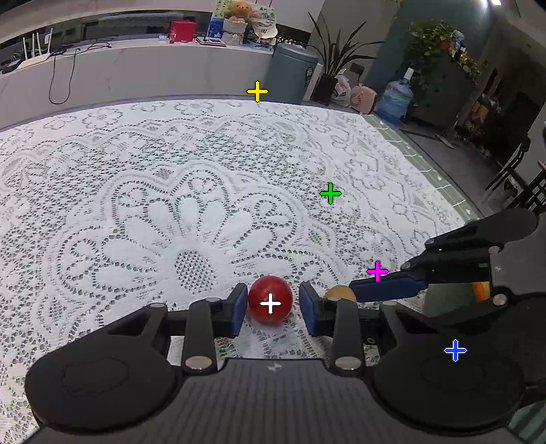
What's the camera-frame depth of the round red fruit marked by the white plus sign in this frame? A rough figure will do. 15 centimeters
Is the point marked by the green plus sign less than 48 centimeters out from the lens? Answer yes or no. yes
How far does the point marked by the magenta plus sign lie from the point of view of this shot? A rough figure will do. 23 centimeters
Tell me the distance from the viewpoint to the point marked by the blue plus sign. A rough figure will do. 5 centimeters
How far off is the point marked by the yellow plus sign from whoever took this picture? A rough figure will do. 140 centimeters
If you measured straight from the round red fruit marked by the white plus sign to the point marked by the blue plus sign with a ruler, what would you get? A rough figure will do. 12 centimeters
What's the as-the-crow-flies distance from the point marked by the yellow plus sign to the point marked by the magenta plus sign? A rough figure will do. 148 centimeters
